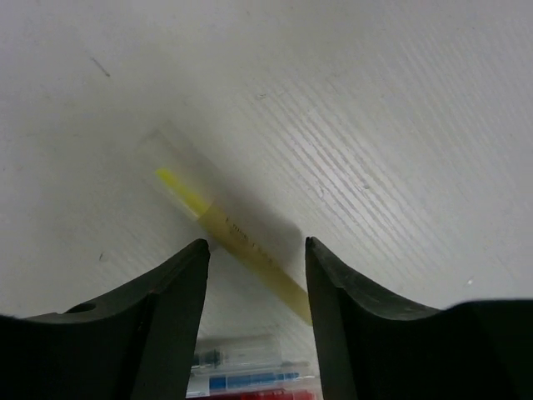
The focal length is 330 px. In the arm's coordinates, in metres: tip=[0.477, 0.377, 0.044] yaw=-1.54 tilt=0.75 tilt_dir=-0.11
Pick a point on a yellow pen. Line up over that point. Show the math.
Yellow pen: at (172, 170)
Going straight down, the gripper lands at: (255, 241)
Offset right in the picture ~ -0.036 m
Offset up in the picture ~ 0.034 m
Picture right, in the arm's axes = (cos(yaw), sin(yaw)) = (cos(-1.54), sin(-1.54)) = (0.031, -1.000)
Picture up, in the arm's axes = (-sin(yaw), cos(yaw)) = (1.000, 0.031)
Move = offset right * picture right + offset up * picture up = -0.036 * (0.031, -1.000) + 0.034 * (1.000, 0.031) = (0.033, 0.037) m
Target = tip + move = (0.477, 0.377) + (0.033, 0.037) = (0.510, 0.414) m
Length of the move = sqrt(0.033**2 + 0.037**2) = 0.050 m
Already lined up (within 0.02 m)? 0.050 >= 0.02, so no
